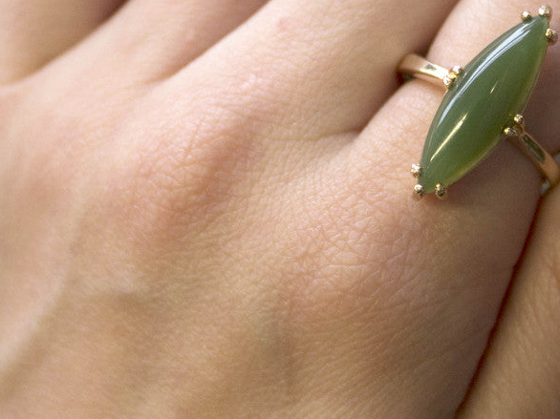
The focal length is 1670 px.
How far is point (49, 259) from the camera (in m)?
0.20
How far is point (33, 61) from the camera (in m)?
0.21
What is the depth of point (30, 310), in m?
0.20
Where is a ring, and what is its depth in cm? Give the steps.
Position in the image: (483, 105)
Edges: (420, 198), (547, 8)
Size in the image = √((547 − 420)² + (198 − 8)²) = 229 px
True size ≈ 2.4 cm
Distance from the camera = focal length × true size ÷ size in the image = 1670 × 2.4 ÷ 229 = 17.5 cm
